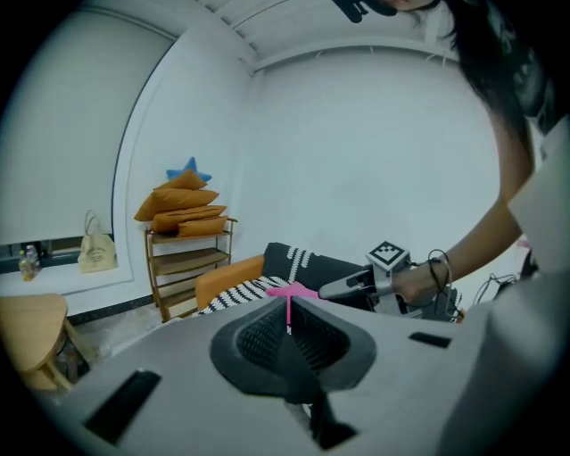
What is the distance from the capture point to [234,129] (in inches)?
46.96

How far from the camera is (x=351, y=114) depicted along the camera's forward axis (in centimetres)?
83.2

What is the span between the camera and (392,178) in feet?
2.450

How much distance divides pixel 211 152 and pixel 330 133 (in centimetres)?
105.8

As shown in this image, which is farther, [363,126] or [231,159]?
[231,159]

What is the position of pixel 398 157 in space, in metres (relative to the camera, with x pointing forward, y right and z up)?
(0.713, 0.791, 0.498)

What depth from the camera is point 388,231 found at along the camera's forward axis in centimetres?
77.9

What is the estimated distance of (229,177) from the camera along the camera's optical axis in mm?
1294

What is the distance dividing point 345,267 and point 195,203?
114.4 centimetres

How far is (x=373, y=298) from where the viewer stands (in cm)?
20.4

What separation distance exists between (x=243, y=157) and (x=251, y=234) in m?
0.822

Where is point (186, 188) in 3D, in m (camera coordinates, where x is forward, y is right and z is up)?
(0.794, -0.677, 0.273)

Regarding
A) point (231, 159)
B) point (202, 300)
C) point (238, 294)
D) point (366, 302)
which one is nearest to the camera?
point (366, 302)

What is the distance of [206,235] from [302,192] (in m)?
0.818

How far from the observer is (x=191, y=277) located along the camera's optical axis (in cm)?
110.5

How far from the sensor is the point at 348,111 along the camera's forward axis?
2.742 ft

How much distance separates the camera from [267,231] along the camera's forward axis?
3.969ft

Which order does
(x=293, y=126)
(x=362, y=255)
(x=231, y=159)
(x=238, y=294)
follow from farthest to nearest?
(x=231, y=159), (x=293, y=126), (x=362, y=255), (x=238, y=294)

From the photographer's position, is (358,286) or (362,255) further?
(362,255)

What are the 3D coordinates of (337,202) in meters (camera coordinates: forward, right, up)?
(0.930, 0.381, 0.189)

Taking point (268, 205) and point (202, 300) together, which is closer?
point (202, 300)

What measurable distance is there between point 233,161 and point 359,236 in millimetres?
1371

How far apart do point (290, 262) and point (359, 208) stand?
0.649 m
